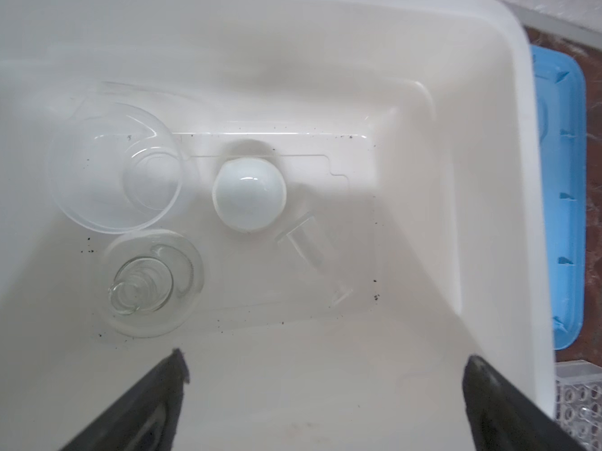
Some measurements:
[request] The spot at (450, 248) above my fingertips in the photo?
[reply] Yes.
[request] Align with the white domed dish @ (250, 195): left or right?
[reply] From the hand's current position, the white domed dish is to the left.
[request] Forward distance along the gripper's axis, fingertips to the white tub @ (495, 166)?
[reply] Counting only the direction the gripper points, the white tub is ahead of the jaw tips by 0.111 metres.
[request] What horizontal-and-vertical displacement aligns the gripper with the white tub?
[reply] The sideways and vertical offset from the gripper's axis to the white tub is 0.107 metres right and 0.023 metres up.
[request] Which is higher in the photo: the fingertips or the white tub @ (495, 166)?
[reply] In the photo, the white tub @ (495, 166) appears higher than the fingertips.
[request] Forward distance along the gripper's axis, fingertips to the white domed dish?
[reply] Looking down the gripper's axis, the fingertips are behind the white domed dish by 0.208 metres.
